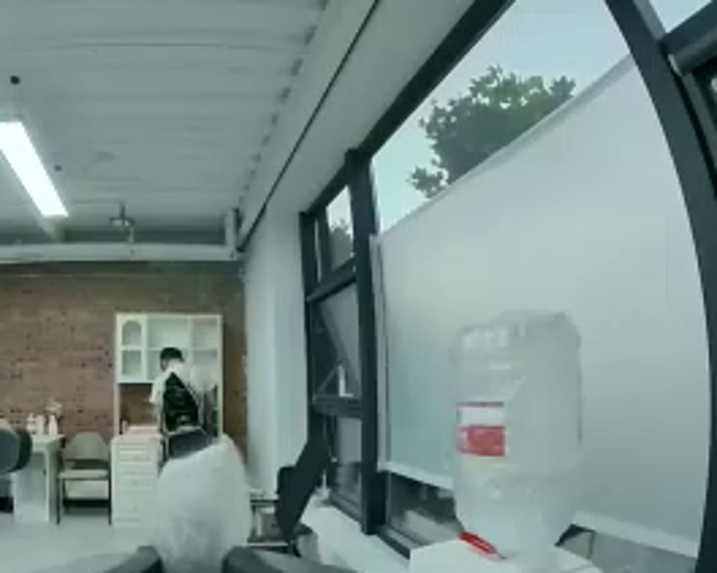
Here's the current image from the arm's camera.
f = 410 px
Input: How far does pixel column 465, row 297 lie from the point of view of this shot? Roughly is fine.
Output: 70in
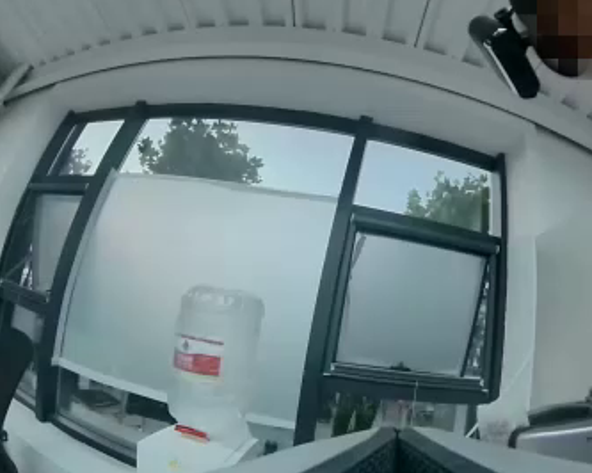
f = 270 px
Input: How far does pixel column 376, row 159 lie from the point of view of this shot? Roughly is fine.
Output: 66in
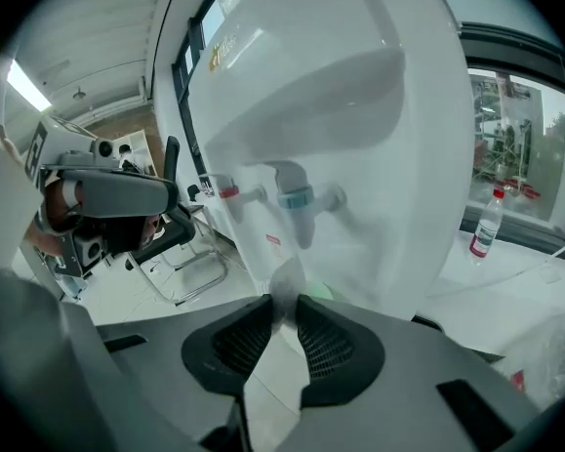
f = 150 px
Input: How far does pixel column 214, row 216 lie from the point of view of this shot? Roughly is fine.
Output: 57in
